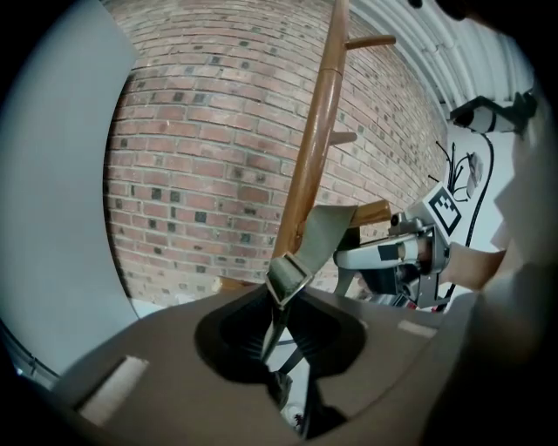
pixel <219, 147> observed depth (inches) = 14.9
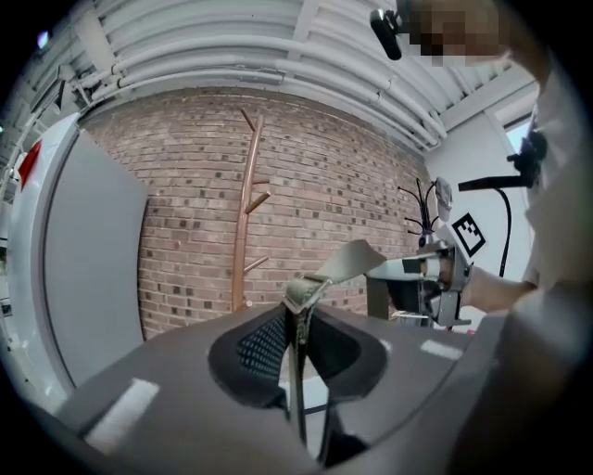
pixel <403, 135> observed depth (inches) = 50.5
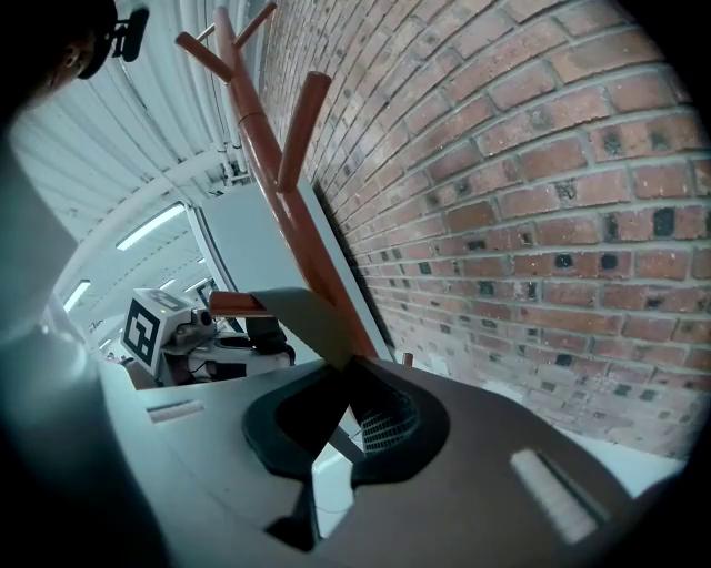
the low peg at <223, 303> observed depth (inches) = 4.2
